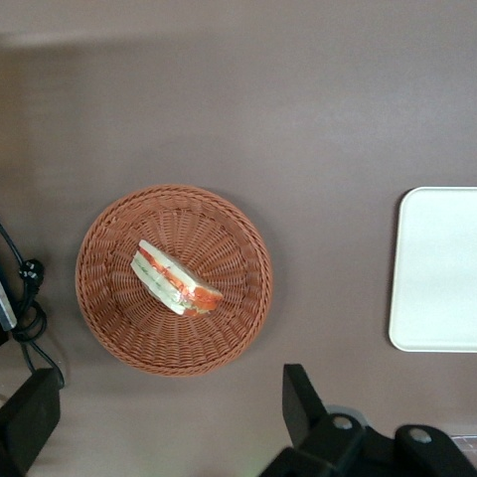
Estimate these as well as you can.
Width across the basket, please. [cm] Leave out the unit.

29.3

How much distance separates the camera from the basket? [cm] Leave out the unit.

59.9

